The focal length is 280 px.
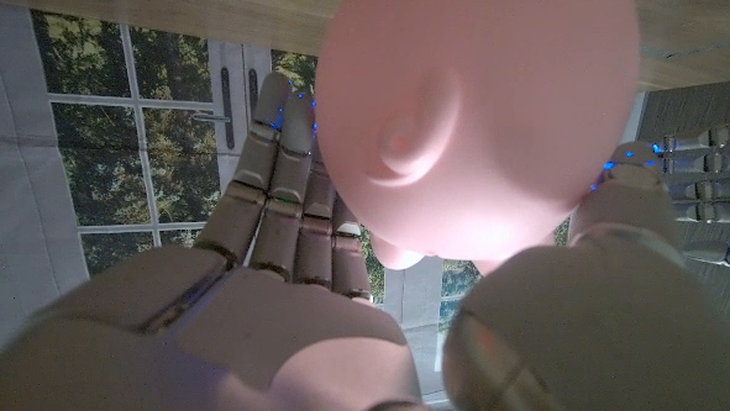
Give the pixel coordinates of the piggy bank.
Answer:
(479,117)

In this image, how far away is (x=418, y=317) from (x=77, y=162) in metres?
0.719

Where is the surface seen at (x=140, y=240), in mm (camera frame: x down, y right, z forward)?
(58, -406, 490)

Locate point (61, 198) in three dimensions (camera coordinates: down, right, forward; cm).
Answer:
(-1.1, -50.4, 45.1)

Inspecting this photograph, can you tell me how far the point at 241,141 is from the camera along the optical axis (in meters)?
0.505

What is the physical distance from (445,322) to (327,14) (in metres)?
0.652

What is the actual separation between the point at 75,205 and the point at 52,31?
243mm

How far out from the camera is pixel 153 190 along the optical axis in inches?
19.03

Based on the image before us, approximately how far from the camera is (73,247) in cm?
46.7

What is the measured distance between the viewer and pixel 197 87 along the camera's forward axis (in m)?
0.474

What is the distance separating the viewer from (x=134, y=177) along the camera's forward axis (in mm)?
472

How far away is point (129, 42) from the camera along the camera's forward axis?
17.33 inches

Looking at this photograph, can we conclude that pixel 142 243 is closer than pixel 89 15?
No

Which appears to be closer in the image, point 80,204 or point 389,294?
point 80,204

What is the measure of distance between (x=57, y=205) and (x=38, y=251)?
0.270 ft

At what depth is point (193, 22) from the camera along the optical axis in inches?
15.97

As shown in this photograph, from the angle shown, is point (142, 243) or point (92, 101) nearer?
point (92, 101)

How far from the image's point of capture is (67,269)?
0.469 m
